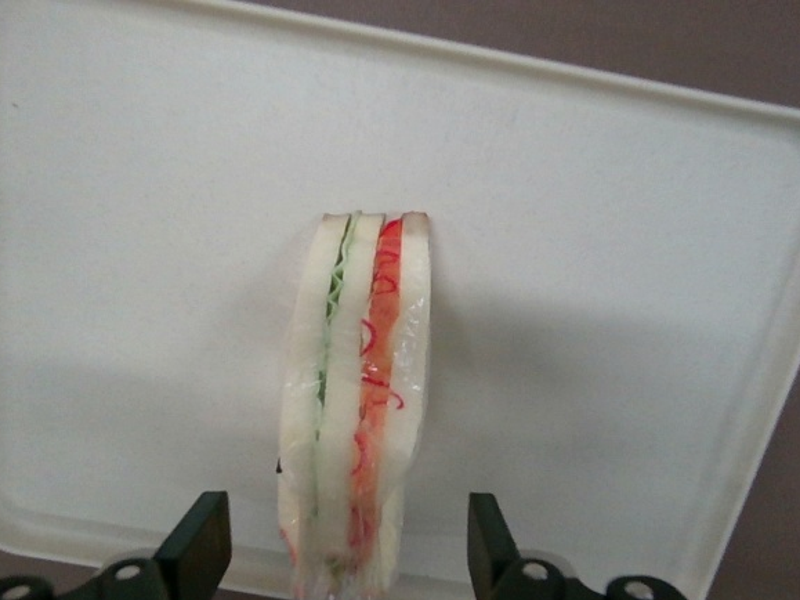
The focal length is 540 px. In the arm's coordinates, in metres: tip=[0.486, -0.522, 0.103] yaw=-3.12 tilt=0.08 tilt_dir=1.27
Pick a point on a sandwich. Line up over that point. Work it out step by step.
Sandwich: pixel (355, 415)
Going straight down, the gripper lands at: (352, 508)
Error right in the image ≈ 0.001 m
Error up in the image ≈ 0.025 m
Image right, in the arm's axes = (cos(yaw), sin(yaw)) = (cos(-3.12), sin(-3.12)) = (-1.000, -0.022)
Image up, in the arm's axes = (-sin(yaw), cos(yaw)) = (0.022, -1.000)
Move = error right × image right + error up × image up = 0.001 × (-1.000, -0.022) + 0.025 × (0.022, -1.000) = (0.000, -0.025) m
Target = tip + move = (0.486, -0.522) + (0.000, -0.025) = (0.486, -0.547) m
Length of the move = √(0.000² + (-0.025)²) = 0.025 m
Already lined up (within 0.02 m)? 0.025 ≥ 0.02, so no
